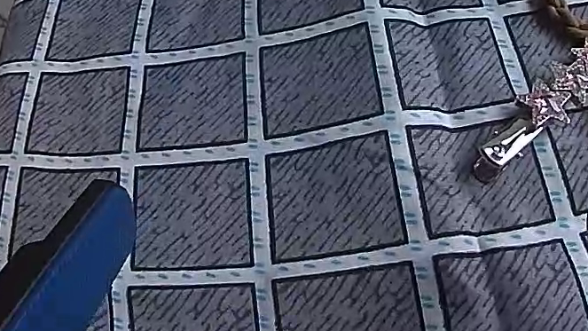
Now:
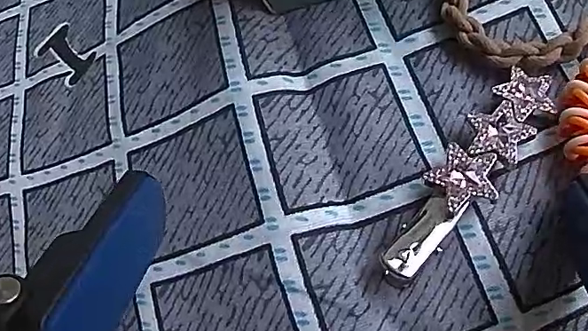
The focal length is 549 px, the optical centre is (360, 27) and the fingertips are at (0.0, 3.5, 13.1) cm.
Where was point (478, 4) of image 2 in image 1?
out of view
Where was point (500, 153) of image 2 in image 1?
[573, 93]
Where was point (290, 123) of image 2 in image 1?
[412, 45]
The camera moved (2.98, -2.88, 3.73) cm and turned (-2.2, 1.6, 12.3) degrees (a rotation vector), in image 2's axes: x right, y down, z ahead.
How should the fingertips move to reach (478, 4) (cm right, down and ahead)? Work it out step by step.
Match in image 1: out of view, so can't triangulate
Estimated depth ≈ 15.1 cm
Right of the camera = (x - centre x) × depth / focal length = (478 - 360) × 15.1 / 549 = 3.2 cm
Down from the camera = (y - centre y) × depth / focal length = (4 - 27) × 15.1 / 549 = -0.6 cm
Offset = (right, down, depth) - fingertips = (3.2, -0.6, 15.1) - (0.0, 3.5, 13.1) = (3.2, -4.1, 2.0) cm
Between the fingers? no
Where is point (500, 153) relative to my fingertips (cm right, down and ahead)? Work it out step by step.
Match in image 1: (573, 93)
Lens distortion: noticeable, but triangulation still works here
Corrected for the turn = (573, 93) rotated by (2.2, -1.6, -12.3) degrees = (562, 27)
Shift in y = 27 - 153 = -126 px
Pixels from centre = 27 - 27 = 0 px
Depth = (focal length × move down - pixels from centre × move ahead) / shift = (549 × (-2.88) - 0 × 3.73) / (-126) = (-1581.12 - 0) / (-126) = -1581.12 / (-126) = 12.5 cm
Right of the camera ≈ 3.3 cm
Down from the camera ≈ 3.0 cm
Offset = (right, down, depth) - fingertips = (3.3, 3.0, 12.5) - (0.0, 3.5, 13.1) = (3.3, -0.5, -0.6) cm
Between the fingers? maybe
